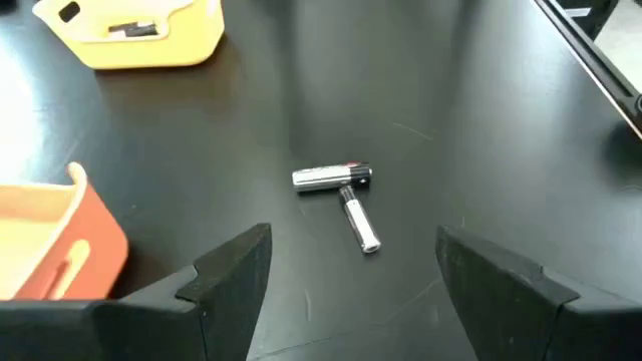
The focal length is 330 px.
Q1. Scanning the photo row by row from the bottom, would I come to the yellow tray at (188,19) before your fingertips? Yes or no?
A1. no

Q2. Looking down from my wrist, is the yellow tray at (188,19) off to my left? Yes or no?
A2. yes

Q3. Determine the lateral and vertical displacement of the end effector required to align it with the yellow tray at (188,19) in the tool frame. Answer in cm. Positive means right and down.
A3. -13.9, -9.9

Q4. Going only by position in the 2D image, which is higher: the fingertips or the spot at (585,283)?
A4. the fingertips

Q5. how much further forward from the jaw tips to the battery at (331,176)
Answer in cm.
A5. 10.7

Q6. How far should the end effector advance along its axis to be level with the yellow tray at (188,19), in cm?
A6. 24.0

